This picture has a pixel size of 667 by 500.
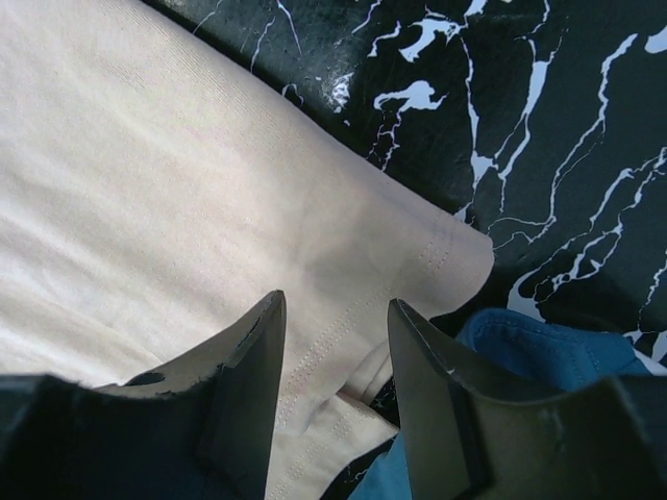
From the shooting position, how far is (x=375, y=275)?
0.17 meters

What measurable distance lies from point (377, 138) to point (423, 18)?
0.132ft

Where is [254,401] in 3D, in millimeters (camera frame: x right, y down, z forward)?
(-21, 37, 101)

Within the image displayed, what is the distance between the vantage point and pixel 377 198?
0.490ft

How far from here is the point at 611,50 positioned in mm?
130

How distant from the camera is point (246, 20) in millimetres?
134

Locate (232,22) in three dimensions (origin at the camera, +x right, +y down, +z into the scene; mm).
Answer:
(-35, -77, 135)

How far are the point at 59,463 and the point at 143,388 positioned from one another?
0.03 m

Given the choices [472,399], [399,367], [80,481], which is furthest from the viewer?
[399,367]

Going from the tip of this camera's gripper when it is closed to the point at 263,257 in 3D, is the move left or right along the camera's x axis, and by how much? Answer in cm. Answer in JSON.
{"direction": "left", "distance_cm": 2.9}

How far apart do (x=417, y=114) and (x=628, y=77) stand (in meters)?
0.07

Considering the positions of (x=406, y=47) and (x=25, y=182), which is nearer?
(x=406, y=47)

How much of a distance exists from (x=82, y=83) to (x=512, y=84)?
149 mm

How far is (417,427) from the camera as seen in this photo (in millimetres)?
97

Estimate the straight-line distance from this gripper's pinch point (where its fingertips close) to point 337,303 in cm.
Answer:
2.4

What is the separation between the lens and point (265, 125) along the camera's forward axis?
139 millimetres

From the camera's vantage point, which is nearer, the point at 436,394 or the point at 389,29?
the point at 436,394

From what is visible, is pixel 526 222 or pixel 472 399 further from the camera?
pixel 526 222

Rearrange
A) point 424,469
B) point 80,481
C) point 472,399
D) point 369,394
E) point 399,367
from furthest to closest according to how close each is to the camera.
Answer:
1. point 369,394
2. point 399,367
3. point 424,469
4. point 472,399
5. point 80,481

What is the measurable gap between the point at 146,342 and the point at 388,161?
0.14 meters

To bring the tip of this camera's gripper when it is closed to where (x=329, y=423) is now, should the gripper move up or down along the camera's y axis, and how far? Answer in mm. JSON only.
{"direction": "down", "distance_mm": 63}

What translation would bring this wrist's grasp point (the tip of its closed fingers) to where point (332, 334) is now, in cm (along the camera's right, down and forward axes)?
(0.0, 1.6, 2.9)

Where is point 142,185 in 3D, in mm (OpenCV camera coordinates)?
(-75, -26, 157)

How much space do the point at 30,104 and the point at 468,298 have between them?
0.18 meters

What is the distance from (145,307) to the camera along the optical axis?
179 mm

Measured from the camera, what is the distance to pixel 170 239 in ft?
0.54

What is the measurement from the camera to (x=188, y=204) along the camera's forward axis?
0.16 m
